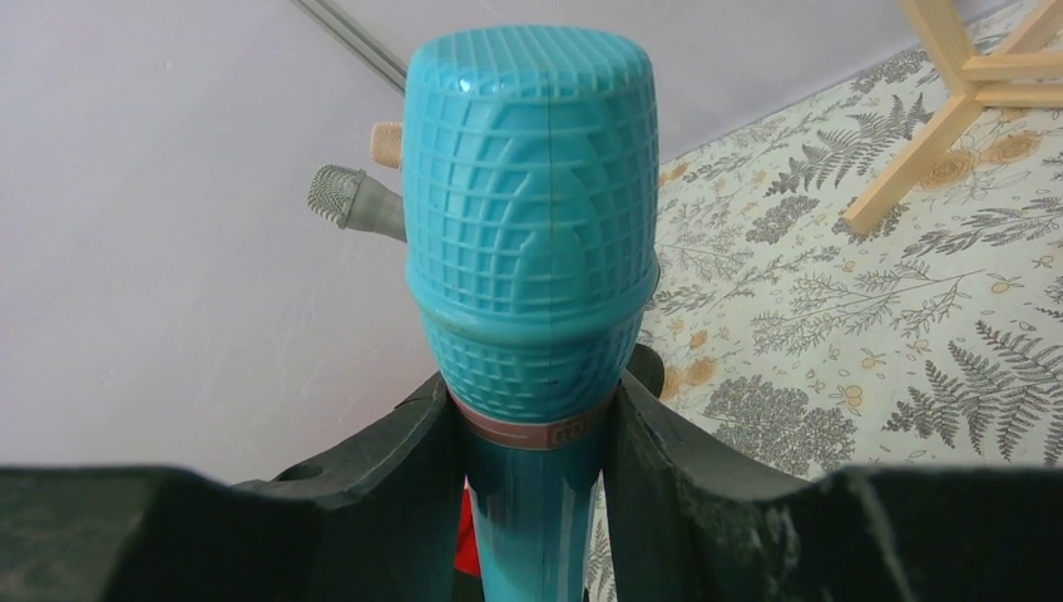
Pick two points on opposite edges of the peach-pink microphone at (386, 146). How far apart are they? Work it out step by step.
Physical span ≈ 4.3 cm
Endpoints: (386, 122), (386, 166)
Span in pixels = 166 − 122 = 44 px
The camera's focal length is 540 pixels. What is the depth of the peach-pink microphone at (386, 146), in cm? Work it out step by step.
Distance from the camera = focal length × physical span ÷ span in pixels = 540 × 4.3 ÷ 44 = 52.8 cm
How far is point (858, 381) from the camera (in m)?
0.38
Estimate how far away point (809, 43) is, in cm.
58.9
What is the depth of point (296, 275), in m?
0.75
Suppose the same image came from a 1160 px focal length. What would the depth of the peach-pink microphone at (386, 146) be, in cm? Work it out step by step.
Distance from the camera = focal length × physical span ÷ span in pixels = 1160 × 4.3 ÷ 44 = 113.4 cm
